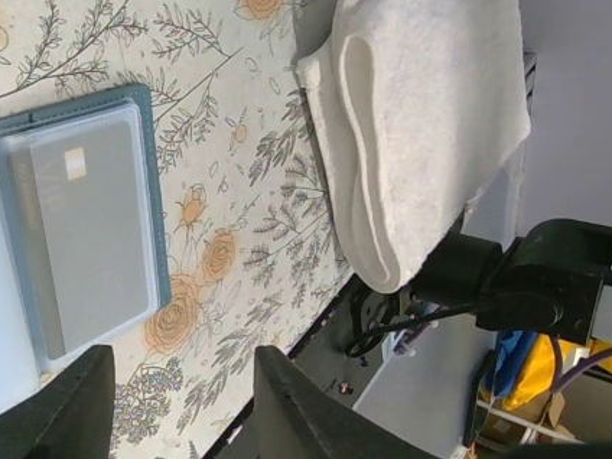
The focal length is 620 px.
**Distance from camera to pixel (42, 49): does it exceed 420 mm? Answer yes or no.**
No.

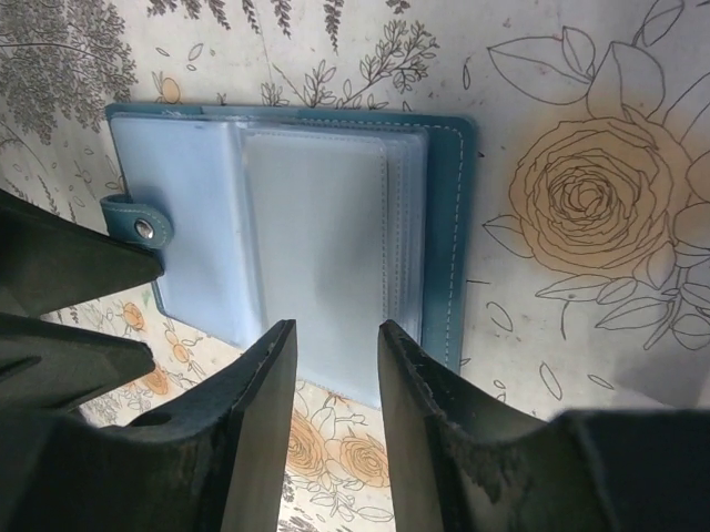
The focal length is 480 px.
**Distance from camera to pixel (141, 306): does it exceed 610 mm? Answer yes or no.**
No.

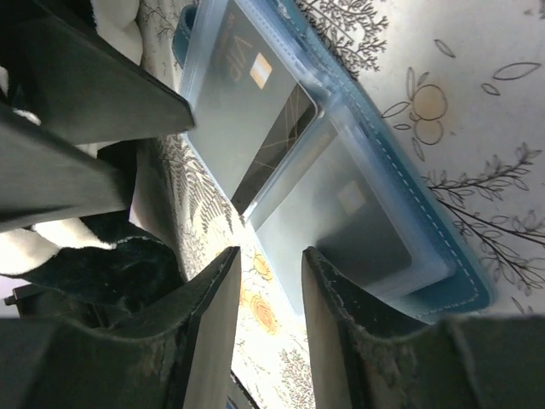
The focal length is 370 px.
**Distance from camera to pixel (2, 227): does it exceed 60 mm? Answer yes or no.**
Yes.

